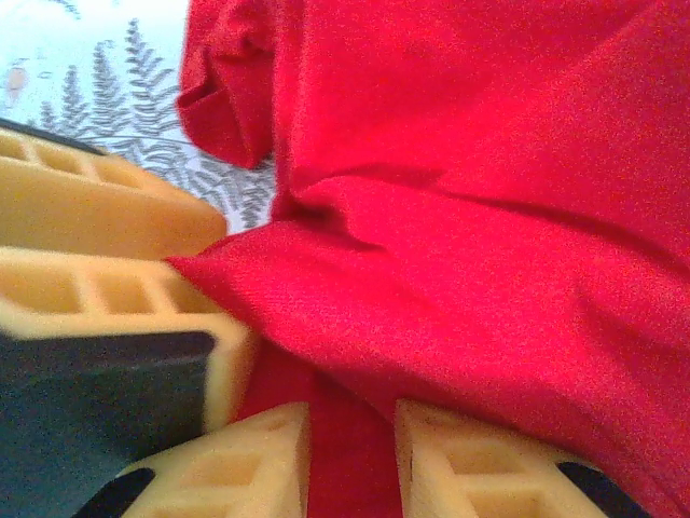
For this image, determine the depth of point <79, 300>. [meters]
0.06 meters.
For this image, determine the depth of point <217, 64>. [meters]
0.14 meters.
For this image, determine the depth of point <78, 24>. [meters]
0.19 meters.
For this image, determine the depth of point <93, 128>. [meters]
0.18 meters.
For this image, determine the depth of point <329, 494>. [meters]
0.10 meters.
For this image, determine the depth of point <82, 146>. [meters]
0.11 meters.
